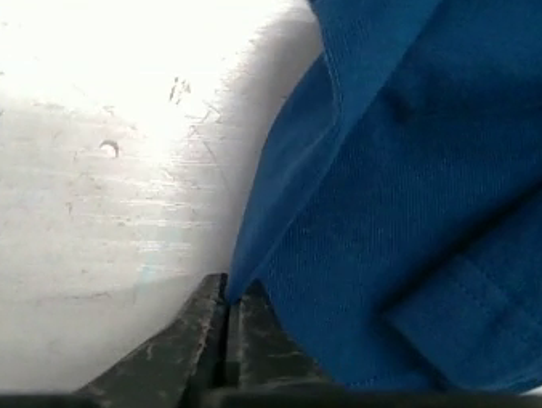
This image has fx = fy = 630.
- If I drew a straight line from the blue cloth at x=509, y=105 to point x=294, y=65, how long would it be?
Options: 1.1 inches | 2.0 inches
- 2.0 inches
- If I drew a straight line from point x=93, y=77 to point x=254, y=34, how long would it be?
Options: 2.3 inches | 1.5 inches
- 1.5 inches
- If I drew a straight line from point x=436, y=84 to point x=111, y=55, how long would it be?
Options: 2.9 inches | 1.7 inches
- 2.9 inches
